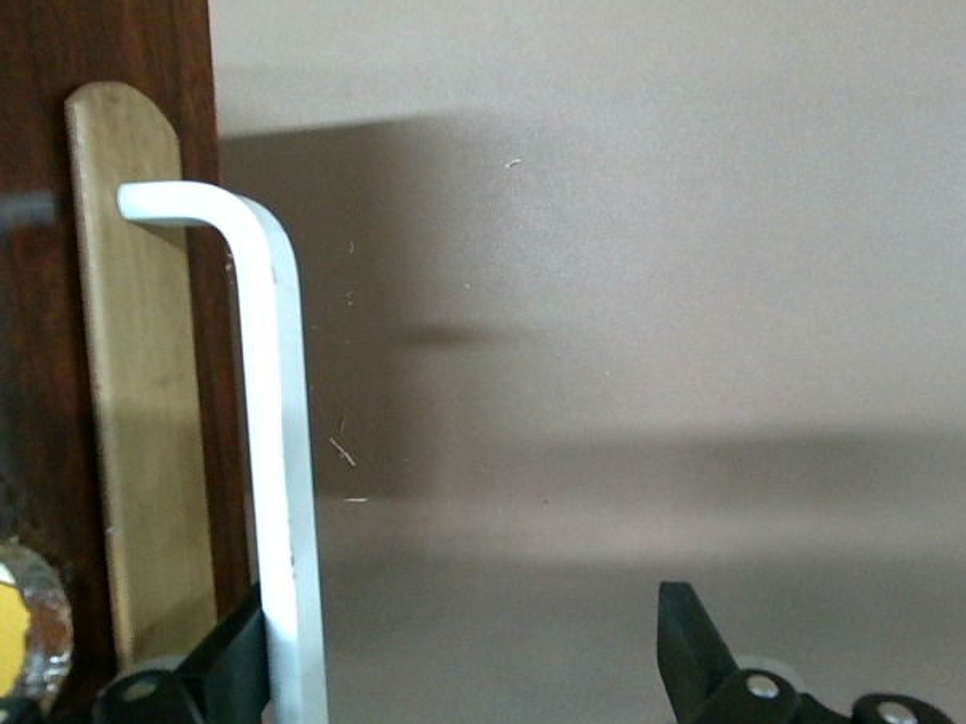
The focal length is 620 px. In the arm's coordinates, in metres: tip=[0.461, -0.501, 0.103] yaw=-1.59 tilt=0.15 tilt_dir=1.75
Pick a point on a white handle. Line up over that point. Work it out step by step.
White handle: at (258, 240)
Going straight down, the gripper lands at: (532, 472)
Offset right in the image ≈ -0.032 m
Offset up in the image ≈ 0.092 m
Image right, in the arm's axes = (cos(yaw), sin(yaw)) = (cos(-1.59), sin(-1.59)) = (-0.019, -1.000)
Image up, in the arm's axes = (-sin(yaw), cos(yaw)) = (1.000, -0.019)
Move = offset right · image right + offset up · image up = -0.032 · (-0.019, -1.000) + 0.092 · (1.000, -0.019) = (0.093, 0.030) m
Target = tip + move = (0.461, -0.501) + (0.093, 0.030) = (0.554, -0.471) m
Length of the move = √(0.093² + 0.030²) = 0.098 m
Lined up before the move (within 0.02 m)? 0.098 ≥ 0.02, so no
